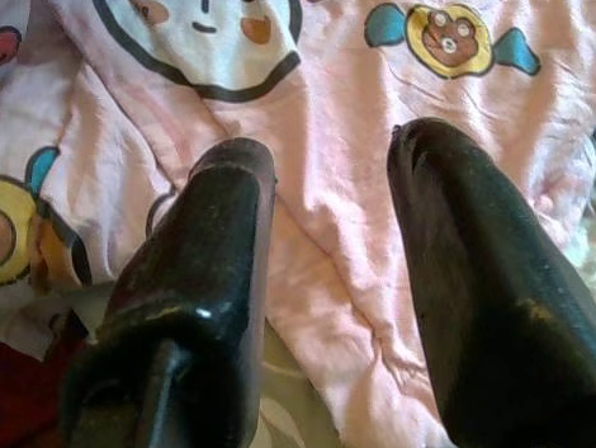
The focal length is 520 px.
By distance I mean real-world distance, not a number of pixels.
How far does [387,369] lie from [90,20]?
30.6 centimetres

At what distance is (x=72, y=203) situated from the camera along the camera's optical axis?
32.6 centimetres

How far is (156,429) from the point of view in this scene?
65mm

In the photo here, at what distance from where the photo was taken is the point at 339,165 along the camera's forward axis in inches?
14.08

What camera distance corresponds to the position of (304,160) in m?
0.353

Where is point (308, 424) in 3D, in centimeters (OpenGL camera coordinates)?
(0.6, -12.4, -31.4)

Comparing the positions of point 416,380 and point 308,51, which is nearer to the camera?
point 416,380

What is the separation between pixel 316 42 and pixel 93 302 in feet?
0.849

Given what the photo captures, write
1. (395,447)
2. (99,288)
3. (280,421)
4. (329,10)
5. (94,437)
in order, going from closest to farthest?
(94,437), (395,447), (280,421), (99,288), (329,10)

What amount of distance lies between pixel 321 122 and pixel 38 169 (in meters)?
0.188

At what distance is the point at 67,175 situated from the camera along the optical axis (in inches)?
13.03

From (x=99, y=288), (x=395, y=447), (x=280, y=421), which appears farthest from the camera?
(x=99, y=288)

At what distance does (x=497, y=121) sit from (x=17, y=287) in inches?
13.95

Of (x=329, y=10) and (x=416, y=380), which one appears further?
(x=329, y=10)

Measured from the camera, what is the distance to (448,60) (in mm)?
402

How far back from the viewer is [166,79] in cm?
36.8

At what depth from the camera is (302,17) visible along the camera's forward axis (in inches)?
16.25

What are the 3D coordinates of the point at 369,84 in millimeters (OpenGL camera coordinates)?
(54, 106, -387)

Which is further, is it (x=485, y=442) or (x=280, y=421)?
(x=280, y=421)

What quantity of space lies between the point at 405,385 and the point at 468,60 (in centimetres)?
26.1

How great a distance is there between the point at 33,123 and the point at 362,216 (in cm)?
22.4

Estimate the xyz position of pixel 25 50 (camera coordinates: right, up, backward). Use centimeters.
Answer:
(-19.3, 12.3, -37.3)

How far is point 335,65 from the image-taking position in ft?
1.290
